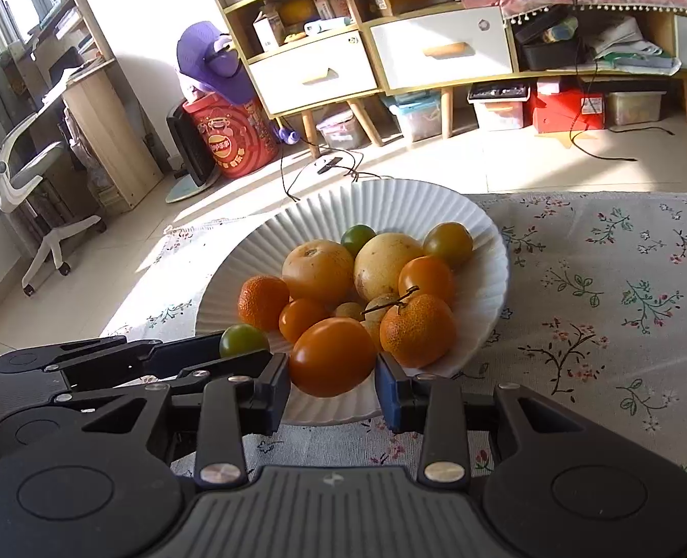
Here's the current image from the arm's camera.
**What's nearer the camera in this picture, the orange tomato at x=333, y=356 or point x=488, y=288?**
the orange tomato at x=333, y=356

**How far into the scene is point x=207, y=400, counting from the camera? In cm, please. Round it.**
8 centimeters

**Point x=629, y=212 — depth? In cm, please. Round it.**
24 centimeters

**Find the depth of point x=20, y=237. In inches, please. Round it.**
60 inches

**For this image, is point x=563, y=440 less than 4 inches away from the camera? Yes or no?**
yes

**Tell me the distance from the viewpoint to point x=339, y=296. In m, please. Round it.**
0.24 meters

